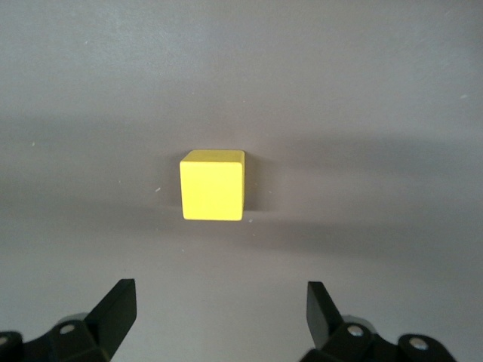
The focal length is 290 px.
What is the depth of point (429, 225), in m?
0.28
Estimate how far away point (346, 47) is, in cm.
23.7
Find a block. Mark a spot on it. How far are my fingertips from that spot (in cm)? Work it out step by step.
Where the fingertips would meet: pixel (224, 288), depth ~ 16.4 cm
Block: pixel (212, 173), depth ~ 23.3 cm
Forward = object depth - fingertip depth = 23.3 - 16.4 = 6.9 cm
Right of the fingertips ~ -1.4 cm
Down from the fingertips ~ -6.6 cm
Distance = sqrt(forward**2 + right**2 + down**2) = sqrt(6.9**2 + (-1.4)**2 + (-6.6)**2) = 9.7 cm
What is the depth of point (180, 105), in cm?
26.1
